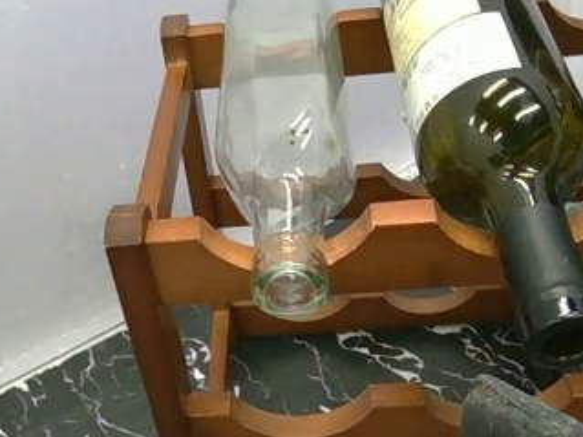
depth of the surface at <466, 209> = 13.3 inches
nearer item, the surface at <172, 319> vs the surface at <461, 357> = the surface at <172, 319>
nearer of the surface at <532, 83> and the surface at <21, 163> = the surface at <532, 83>
the surface at <307, 55> camera range = 15.3 inches
real distance the surface at <466, 209> to the surface at <307, 55> = 4.4 inches
the surface at <461, 357> / the surface at <532, 83> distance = 12.3 inches
the surface at <304, 53> camera range = 15.3 inches
